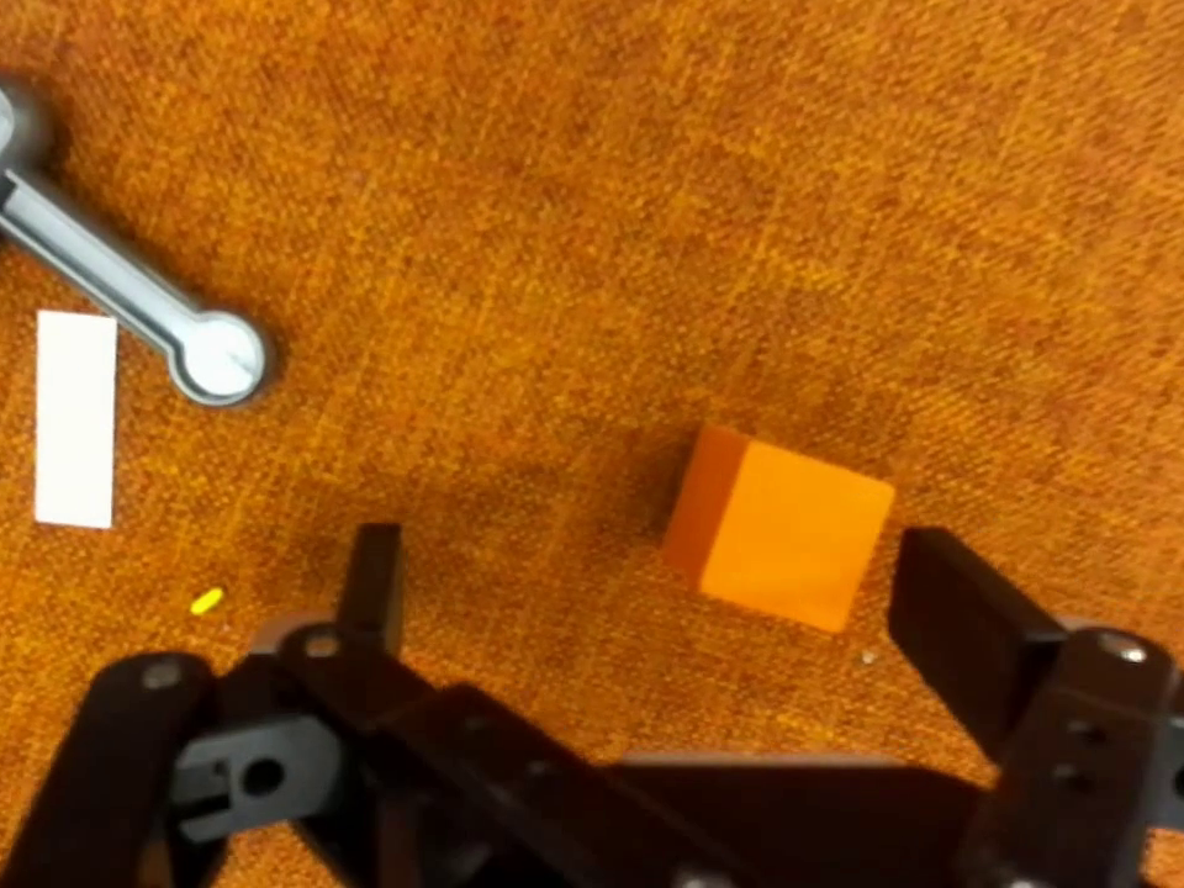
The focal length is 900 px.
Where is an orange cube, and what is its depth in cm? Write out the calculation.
Pixel: (777, 519)
Opposite edges: (679, 499), (868, 563)
Size in the image = sqrt((868 - 679)**2 + (563 - 499)**2) = 200 px
Actual size ~ 3.2 cm
Depth = focal length * actual size / size in the image = 900 * 3.2 / 200 = 14.4 cm
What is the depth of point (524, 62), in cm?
15.4
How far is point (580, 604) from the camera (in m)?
0.17
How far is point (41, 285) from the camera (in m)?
0.16
